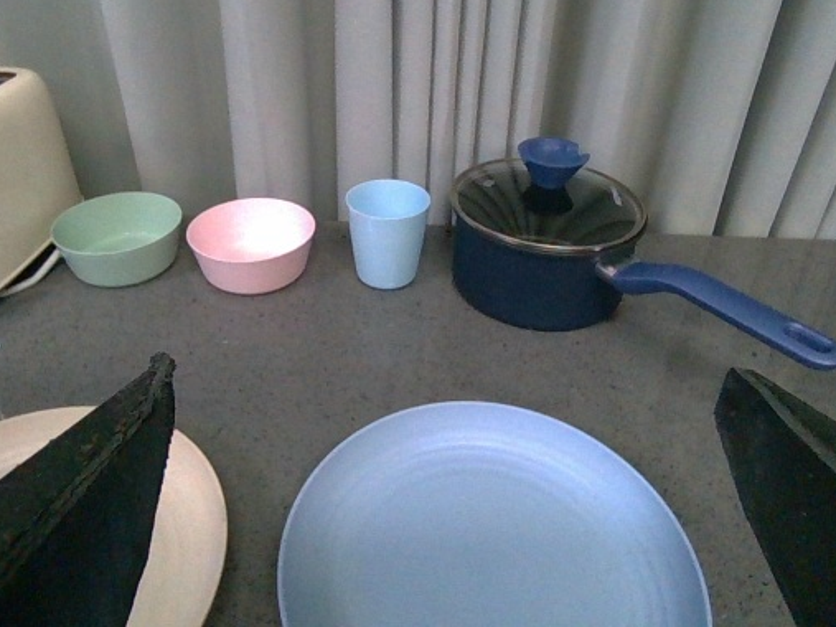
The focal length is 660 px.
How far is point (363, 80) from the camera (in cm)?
62.3
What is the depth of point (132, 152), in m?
0.715
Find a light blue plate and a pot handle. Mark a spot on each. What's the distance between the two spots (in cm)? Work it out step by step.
Light blue plate: pixel (457, 512), depth ≈ 39.3 cm
Pot handle: pixel (779, 330), depth ≈ 41.6 cm
Difference across the image ≈ 23.3 cm
Depth difference = 41.6 - 39.3 = 2.3 cm
Straight-line distance = √(difference across the image² + depth difference²) = √(23.3² + 2.3²) = 23.4 cm
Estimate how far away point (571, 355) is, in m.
0.529
